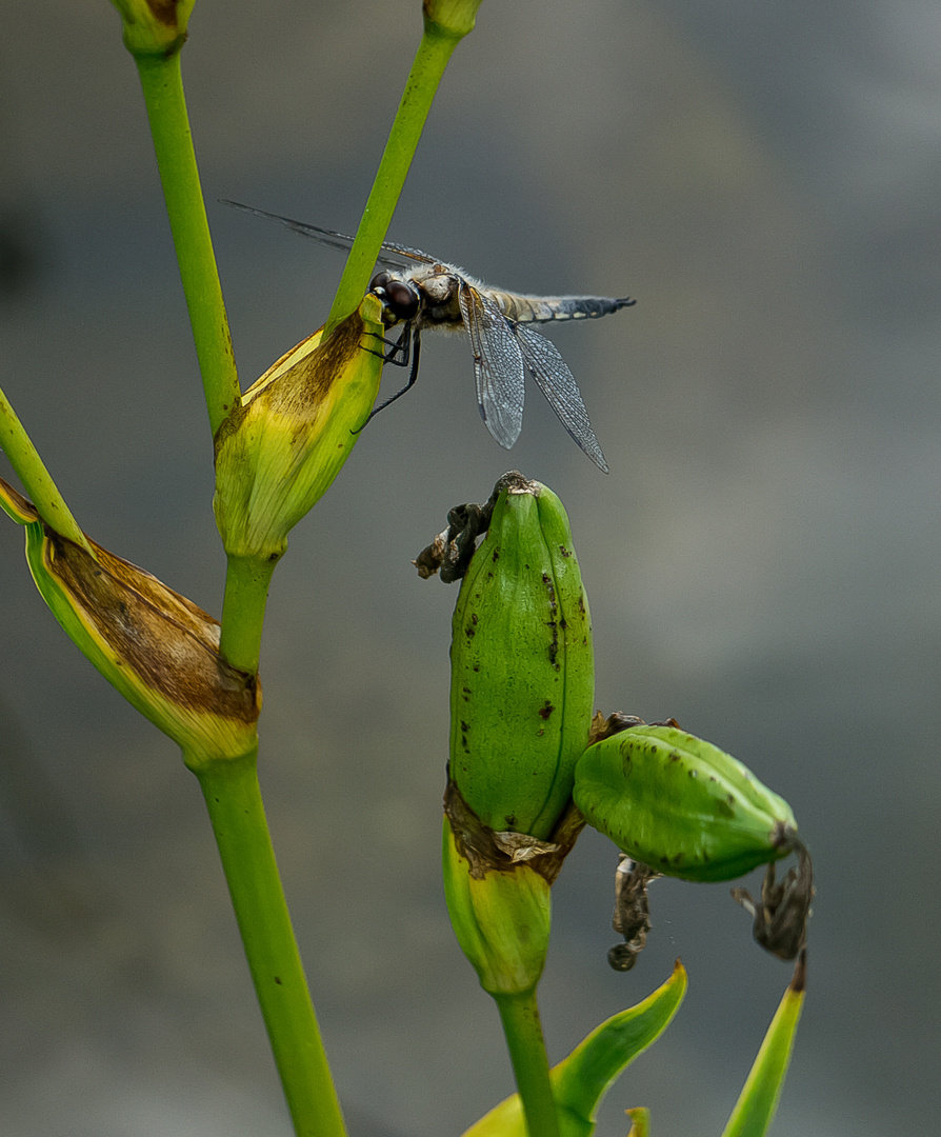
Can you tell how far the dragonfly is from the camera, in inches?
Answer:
9.0 in.
